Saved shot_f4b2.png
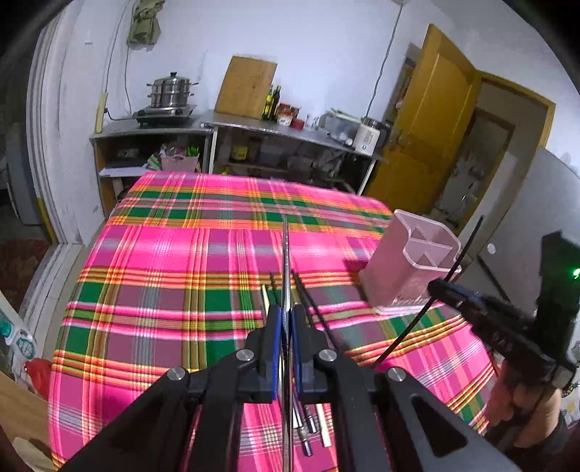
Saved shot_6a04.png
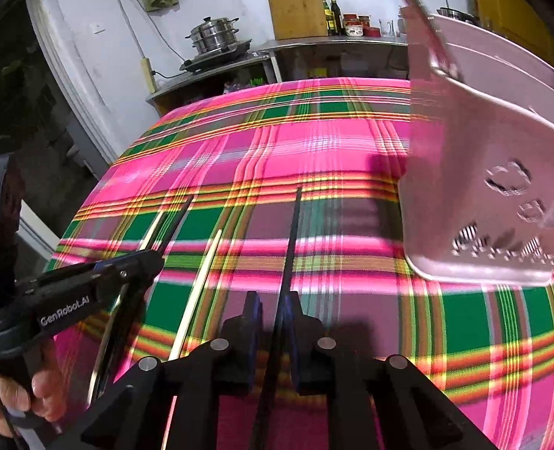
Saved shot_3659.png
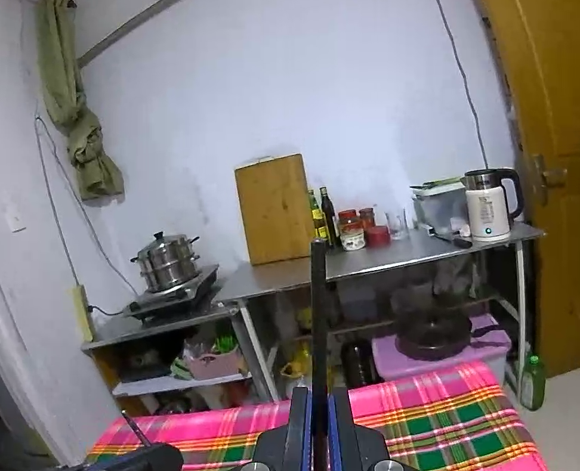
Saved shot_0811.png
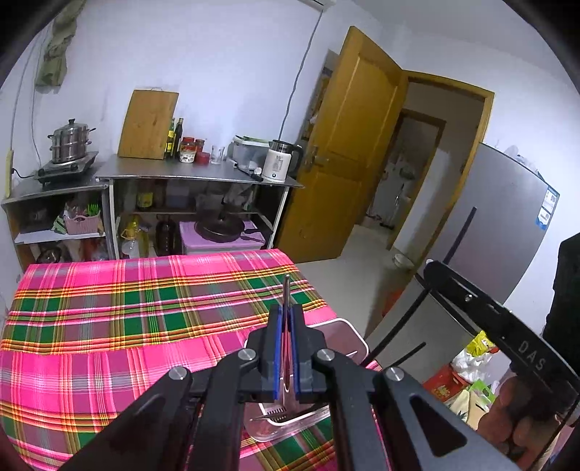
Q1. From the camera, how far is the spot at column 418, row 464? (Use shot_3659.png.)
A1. About 0.372 metres.

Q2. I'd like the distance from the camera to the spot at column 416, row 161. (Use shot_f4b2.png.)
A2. About 1.474 metres.

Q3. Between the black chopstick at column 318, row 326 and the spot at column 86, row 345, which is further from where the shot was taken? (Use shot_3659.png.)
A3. The spot at column 86, row 345.

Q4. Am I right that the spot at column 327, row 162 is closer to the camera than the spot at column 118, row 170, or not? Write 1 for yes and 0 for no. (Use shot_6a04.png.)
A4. 1

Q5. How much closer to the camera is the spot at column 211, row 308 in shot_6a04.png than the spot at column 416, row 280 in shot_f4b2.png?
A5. 0.156 metres.

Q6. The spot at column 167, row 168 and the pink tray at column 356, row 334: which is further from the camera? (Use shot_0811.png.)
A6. The spot at column 167, row 168.

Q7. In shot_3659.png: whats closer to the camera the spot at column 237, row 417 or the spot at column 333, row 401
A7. The spot at column 333, row 401.

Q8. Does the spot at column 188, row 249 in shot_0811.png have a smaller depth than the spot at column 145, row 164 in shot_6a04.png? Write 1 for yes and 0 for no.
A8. 0

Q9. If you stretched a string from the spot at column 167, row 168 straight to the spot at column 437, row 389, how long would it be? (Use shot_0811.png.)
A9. About 1.990 metres.

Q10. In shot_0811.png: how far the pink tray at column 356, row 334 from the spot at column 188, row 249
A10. About 1.151 metres.

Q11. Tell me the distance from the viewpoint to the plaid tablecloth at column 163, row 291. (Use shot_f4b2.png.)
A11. About 0.268 metres.

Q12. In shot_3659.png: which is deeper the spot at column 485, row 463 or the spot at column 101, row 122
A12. The spot at column 101, row 122.

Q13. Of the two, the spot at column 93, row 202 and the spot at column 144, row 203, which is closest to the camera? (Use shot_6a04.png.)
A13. The spot at column 144, row 203.

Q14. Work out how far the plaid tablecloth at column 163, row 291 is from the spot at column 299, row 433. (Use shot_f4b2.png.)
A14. About 0.247 metres.

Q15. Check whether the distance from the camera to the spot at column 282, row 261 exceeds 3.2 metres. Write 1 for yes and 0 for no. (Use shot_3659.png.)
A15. 0

